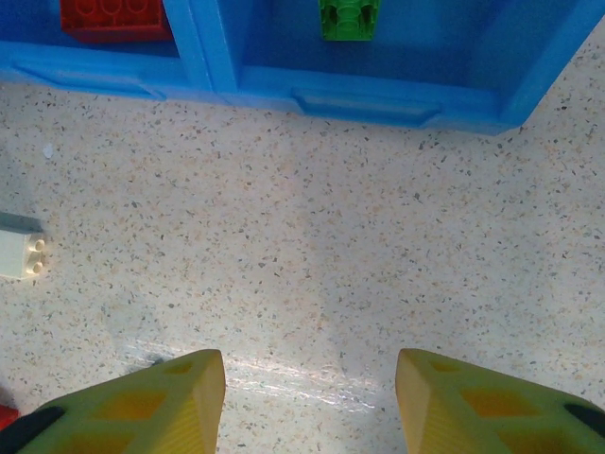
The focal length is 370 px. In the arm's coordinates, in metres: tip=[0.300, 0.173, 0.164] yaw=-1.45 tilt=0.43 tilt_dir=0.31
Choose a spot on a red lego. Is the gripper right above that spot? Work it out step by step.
Red lego: at (93, 21)
Spot straight below the gripper: (327, 274)
Error right in the image ~ -0.141 m
Error up in the image ~ 0.158 m
Image right, in the arm's axes = (cos(yaw), sin(yaw)) = (cos(-1.45), sin(-1.45)) = (0.121, -0.993)
Image up, in the arm's axes = (-sin(yaw), cos(yaw)) = (0.993, 0.121)
Move = error right * image right + error up * image up = -0.141 * (0.121, -0.993) + 0.158 * (0.993, 0.121) = (0.140, 0.159) m
Target = tip + move = (0.300, 0.173) + (0.140, 0.159) = (0.440, 0.332) m
Length of the move = sqrt(0.140**2 + 0.159**2) = 0.212 m
Lined up (within 0.02 m)? 0.212 >= 0.02, so no
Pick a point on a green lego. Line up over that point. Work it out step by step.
Green lego: at (347, 19)
Spot straight below the gripper: (327, 274)
Error right in the image ~ 0.013 m
Error up in the image ~ 0.148 m
Image right, in the arm's axes = (cos(yaw), sin(yaw)) = (cos(-1.45), sin(-1.45)) = (0.121, -0.993)
Image up, in the arm's axes = (-sin(yaw), cos(yaw)) = (0.993, 0.121)
Move = error right * image right + error up * image up = 0.013 * (0.121, -0.993) + 0.148 * (0.993, 0.121) = (0.149, 0.005) m
Target = tip + move = (0.300, 0.173) + (0.149, 0.005) = (0.449, 0.178) m
Length of the move = sqrt(0.149**2 + 0.005**2) = 0.149 m
Lined up before moving (within 0.02 m)? 0.149 >= 0.02, so no
